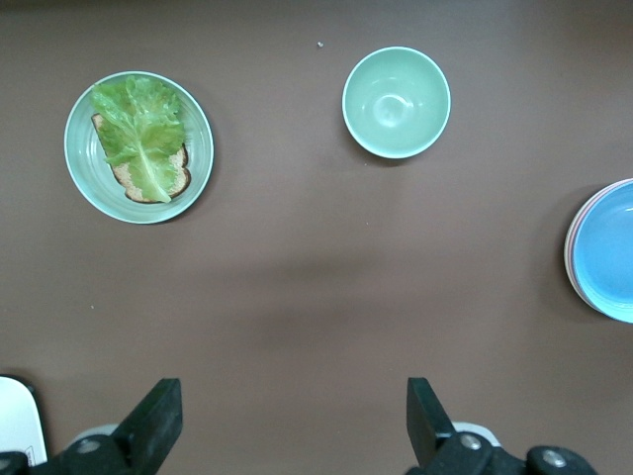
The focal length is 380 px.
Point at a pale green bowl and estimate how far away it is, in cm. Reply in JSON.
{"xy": [397, 93], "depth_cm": 50.3}
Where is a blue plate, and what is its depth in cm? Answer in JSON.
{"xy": [603, 242], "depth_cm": 54.2}
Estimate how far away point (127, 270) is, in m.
0.551
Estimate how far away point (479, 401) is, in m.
0.574
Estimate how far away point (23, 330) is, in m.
0.562
